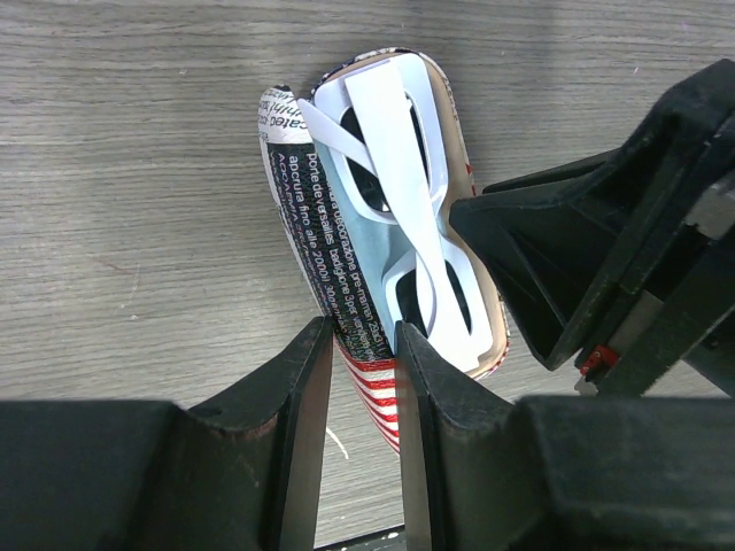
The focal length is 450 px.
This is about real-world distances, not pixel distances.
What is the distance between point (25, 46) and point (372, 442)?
0.761 feet

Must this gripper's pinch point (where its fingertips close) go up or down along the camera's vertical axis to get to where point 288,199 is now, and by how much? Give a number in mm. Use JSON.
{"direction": "up", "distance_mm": 39}

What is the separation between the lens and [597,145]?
9.29 inches

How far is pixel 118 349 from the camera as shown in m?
0.193

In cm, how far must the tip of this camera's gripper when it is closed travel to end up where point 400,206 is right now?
5.0

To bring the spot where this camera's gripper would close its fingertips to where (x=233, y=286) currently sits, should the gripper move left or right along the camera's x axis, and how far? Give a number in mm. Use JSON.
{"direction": "left", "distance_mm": 57}

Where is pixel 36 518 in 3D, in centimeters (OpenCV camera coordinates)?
(-2.2, 1.6, 2.9)

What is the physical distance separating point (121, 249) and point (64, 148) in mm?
42

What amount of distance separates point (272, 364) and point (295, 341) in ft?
0.059

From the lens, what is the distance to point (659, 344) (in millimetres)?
109

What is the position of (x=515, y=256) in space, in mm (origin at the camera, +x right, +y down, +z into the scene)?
(55, -8, 168)

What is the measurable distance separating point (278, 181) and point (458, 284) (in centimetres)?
10.7

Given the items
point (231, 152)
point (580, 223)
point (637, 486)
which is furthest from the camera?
point (231, 152)

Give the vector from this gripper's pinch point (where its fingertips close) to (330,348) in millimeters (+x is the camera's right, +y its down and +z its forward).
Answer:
(-9, 5, -14)

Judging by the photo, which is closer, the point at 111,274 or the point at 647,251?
the point at 647,251

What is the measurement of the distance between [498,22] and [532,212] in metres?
0.106

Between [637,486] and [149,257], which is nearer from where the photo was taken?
[637,486]

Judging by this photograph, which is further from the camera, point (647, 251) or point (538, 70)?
point (538, 70)

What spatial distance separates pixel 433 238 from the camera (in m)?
0.175

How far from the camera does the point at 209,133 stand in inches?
6.95

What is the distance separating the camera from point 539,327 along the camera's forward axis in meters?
0.163

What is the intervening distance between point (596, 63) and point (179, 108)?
0.643 feet

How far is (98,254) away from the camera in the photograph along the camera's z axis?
7.00 inches

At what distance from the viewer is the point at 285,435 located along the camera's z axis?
0.217 ft

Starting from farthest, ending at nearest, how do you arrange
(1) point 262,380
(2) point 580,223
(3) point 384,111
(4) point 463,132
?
(4) point 463,132 → (3) point 384,111 → (2) point 580,223 → (1) point 262,380

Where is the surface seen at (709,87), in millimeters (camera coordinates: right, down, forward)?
(67, -37, 87)

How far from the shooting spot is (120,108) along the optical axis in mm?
164
